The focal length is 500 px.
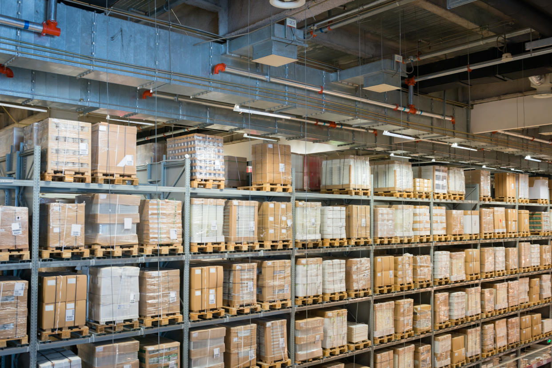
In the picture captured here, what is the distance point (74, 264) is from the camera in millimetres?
6793

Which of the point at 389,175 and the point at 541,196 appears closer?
the point at 389,175

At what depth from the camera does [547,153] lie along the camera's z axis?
16.1m

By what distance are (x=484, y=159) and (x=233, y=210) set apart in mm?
10414

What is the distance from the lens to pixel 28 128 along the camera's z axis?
24.3ft

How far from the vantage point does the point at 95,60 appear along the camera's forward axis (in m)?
6.96

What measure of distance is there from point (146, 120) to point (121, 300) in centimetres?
366

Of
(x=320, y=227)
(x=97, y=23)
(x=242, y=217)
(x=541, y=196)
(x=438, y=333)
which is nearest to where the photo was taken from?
(x=97, y=23)

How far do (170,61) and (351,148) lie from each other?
6.73 m

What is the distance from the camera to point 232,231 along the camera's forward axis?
8531mm

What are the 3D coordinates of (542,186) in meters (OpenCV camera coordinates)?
(8.82, 0.09, 16.58)

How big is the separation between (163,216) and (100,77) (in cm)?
225

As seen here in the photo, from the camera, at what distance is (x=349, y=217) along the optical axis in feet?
34.8

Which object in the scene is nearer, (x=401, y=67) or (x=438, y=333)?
(x=401, y=67)

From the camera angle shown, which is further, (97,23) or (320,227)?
(320,227)

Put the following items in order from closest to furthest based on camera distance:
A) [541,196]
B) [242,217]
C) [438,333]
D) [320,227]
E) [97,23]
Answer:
[97,23] < [242,217] < [320,227] < [438,333] < [541,196]

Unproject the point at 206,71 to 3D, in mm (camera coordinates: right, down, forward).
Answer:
(-1128, -1842, 8156)

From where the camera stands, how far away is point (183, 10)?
983cm

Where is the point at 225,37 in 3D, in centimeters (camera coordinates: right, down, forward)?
(-84, -246, 834)

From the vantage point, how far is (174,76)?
25.4ft

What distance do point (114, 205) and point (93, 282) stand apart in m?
1.13

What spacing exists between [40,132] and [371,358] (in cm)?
784

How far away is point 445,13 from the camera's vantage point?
348 inches
